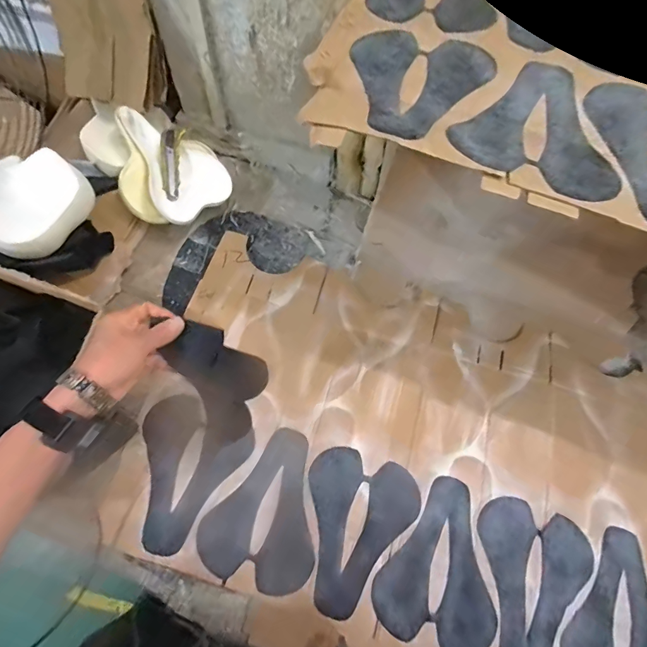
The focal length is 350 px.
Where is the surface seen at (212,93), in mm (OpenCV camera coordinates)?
(-234, -486, 750)

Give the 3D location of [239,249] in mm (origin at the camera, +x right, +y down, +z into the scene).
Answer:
(-179, -158, 753)

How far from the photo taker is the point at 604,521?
0.618m

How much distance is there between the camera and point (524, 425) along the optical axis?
2.176ft

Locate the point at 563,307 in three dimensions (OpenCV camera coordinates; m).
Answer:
(0.502, -0.034, 0.743)

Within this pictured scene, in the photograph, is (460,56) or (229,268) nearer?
(460,56)

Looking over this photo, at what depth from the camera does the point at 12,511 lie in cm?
32.6

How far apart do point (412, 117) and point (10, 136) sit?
94.4cm

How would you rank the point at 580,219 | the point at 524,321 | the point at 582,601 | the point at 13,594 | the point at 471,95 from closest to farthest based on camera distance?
1. the point at 471,95
2. the point at 13,594
3. the point at 582,601
4. the point at 580,219
5. the point at 524,321

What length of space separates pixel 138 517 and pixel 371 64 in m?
0.781

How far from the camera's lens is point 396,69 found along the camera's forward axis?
19.05 inches

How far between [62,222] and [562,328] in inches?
38.67

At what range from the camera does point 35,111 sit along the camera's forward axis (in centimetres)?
81.7

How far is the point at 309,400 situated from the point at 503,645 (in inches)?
18.76

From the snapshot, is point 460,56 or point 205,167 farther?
point 205,167

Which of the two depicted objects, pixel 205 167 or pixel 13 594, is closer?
pixel 13 594

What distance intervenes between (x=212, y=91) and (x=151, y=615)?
3.138 feet

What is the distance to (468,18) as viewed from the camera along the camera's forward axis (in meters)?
0.524

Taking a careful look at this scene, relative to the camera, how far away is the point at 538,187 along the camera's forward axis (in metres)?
0.371

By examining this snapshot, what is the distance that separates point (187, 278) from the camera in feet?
2.417

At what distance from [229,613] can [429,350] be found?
1.856ft

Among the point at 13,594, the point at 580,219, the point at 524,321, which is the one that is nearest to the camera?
the point at 13,594

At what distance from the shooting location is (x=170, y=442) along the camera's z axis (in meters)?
0.624
